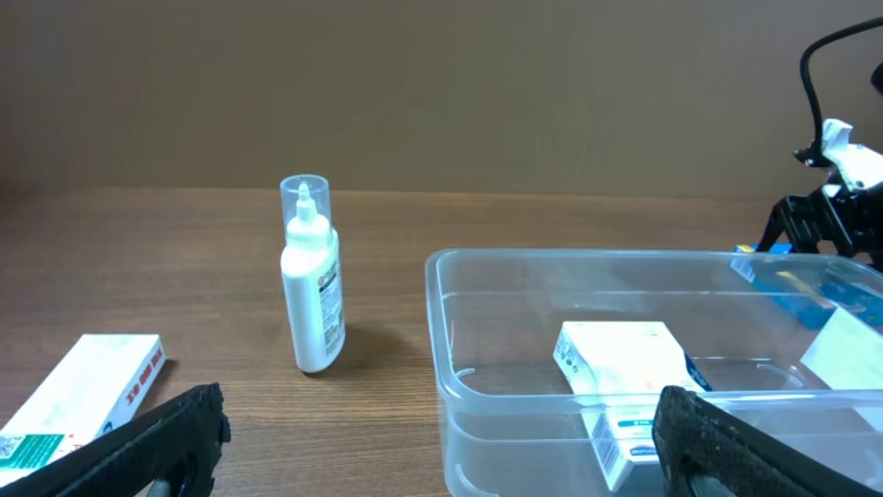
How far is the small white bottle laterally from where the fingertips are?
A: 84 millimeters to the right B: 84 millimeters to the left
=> B
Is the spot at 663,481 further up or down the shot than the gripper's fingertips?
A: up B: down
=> B
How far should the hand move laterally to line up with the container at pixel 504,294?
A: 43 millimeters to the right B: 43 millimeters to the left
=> A
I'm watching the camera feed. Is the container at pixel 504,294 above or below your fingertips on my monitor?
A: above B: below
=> A
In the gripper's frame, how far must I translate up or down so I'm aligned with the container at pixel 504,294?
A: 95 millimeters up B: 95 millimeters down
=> B
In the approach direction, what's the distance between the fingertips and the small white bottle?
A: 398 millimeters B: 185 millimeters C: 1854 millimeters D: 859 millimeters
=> B
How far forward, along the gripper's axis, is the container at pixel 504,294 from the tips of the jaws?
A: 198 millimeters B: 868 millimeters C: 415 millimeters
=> A
